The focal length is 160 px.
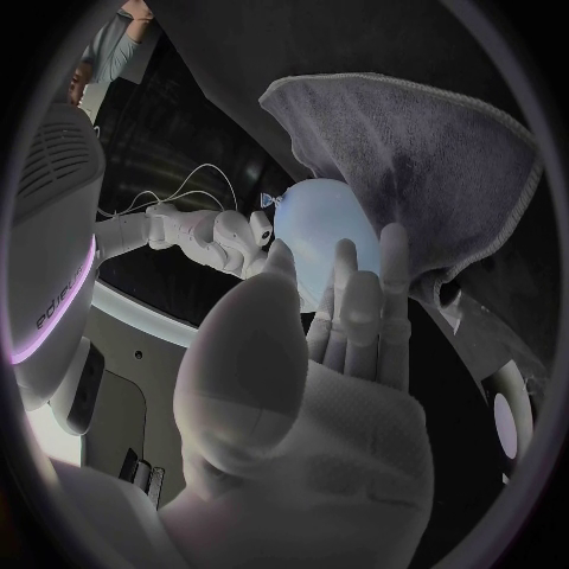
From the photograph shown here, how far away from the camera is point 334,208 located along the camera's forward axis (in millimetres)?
162

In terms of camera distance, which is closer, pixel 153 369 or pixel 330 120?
pixel 330 120

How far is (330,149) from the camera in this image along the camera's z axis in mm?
125

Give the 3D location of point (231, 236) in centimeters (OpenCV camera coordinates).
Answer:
(-10.5, -7.5, 29.2)

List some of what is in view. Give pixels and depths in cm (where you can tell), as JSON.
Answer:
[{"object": "balloon", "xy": [323, 227], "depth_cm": 16.4}, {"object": "cloth", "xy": [416, 135]}]

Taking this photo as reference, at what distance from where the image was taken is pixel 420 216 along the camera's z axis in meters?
0.09

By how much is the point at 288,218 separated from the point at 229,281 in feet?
4.60

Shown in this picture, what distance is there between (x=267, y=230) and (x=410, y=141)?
0.27m

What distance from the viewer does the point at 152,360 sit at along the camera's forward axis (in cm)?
113.7

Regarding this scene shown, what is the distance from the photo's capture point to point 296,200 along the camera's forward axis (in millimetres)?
174

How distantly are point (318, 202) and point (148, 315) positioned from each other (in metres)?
1.93

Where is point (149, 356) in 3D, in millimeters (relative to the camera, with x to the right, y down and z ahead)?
(-1296, 536, 1139)

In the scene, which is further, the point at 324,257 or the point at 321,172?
the point at 321,172

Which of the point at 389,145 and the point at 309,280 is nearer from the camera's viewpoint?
the point at 389,145

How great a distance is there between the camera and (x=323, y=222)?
164mm

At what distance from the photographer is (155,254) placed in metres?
1.13

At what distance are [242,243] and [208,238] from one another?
8.9 centimetres

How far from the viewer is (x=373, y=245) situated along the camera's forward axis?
149mm
